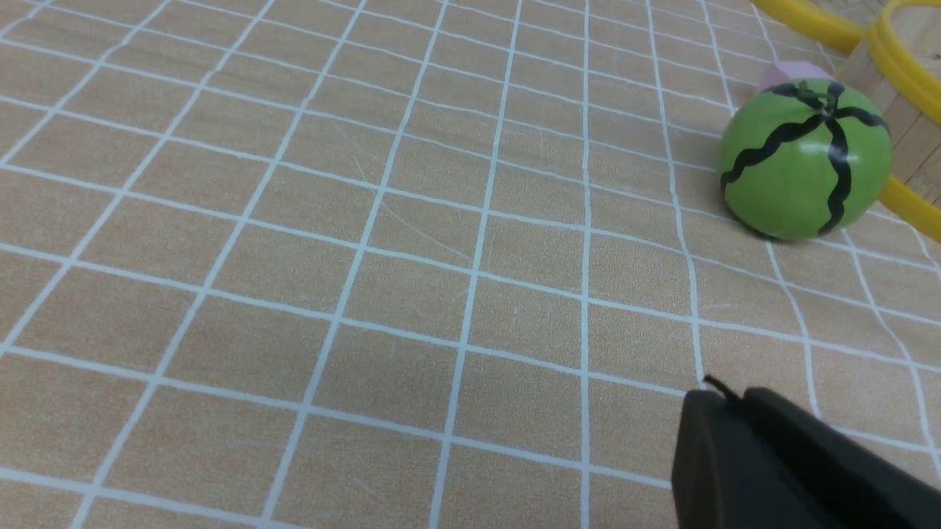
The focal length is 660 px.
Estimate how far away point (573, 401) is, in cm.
24.1
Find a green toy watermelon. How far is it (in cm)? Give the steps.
Position in the image: (805, 159)
Endpoints: (783, 84), (826, 233)
Span in pixels = √((826 - 783)² + (233 - 84)²) = 155 px
True span ≈ 7.1 cm
Distance = focal length · true span / span in pixels = 660 · 7.1 / 155 = 30.2 cm
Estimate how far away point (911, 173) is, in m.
0.38
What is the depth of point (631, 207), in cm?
32.9
